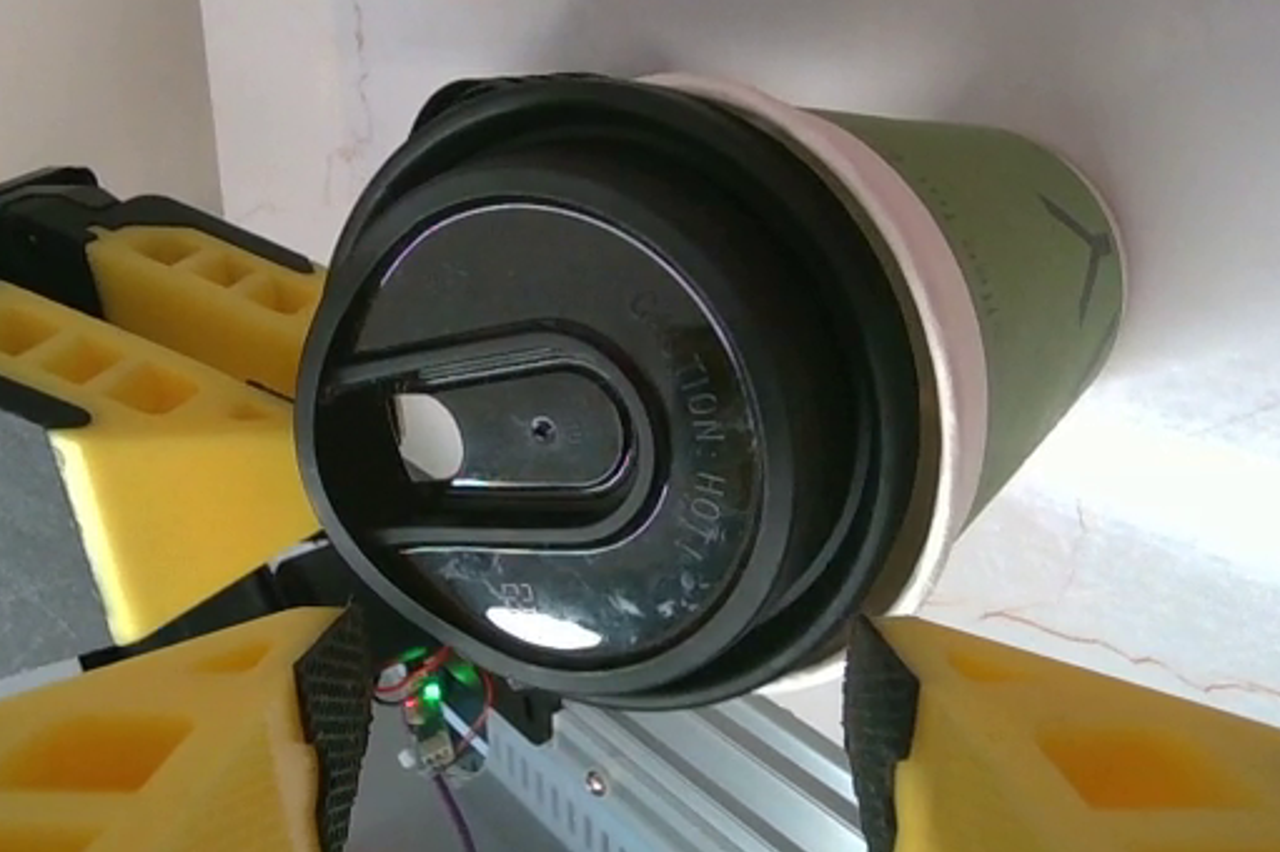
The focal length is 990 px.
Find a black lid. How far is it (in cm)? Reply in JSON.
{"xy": [640, 304], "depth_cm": 11.0}
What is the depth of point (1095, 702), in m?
0.072
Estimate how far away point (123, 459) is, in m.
0.131
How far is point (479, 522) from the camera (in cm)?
12.6
